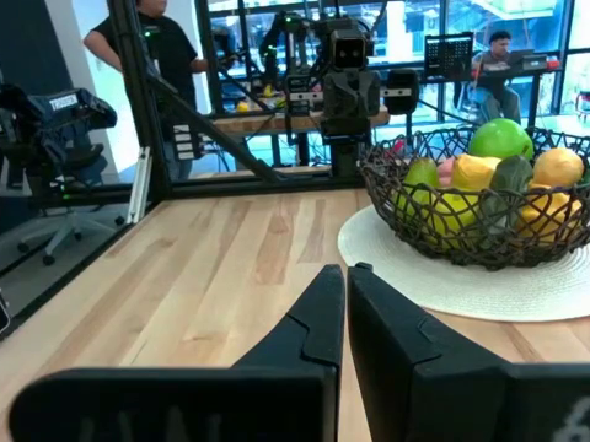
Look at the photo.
> Give me the range from the camera to the spot at (x=282, y=233). Roughly is fine. Answer in a sentence.
Looking through the camera, the spot at (x=282, y=233) is about 578 millimeters away.
> distance from camera to the spot at (x=80, y=298)? Roughly is fine. Answer in a sentence.
In this image, the depth of the spot at (x=80, y=298) is roughly 468 millimeters.
> Tell me the distance between the spot at (x=295, y=319) and the spot at (x=282, y=233). Roughly is fine. Answer in a sentence.
The segment joining the spot at (x=295, y=319) and the spot at (x=282, y=233) has a length of 503 millimeters.
> I wonder if the spot at (x=585, y=195) is further away from the camera than the spot at (x=438, y=184). Yes or no?
No
> What's the depth of the spot at (x=589, y=84) in this frame? Roughly is fine. Answer in a sentence.
From where the picture was taken, the spot at (x=589, y=84) is about 3512 millimeters away.
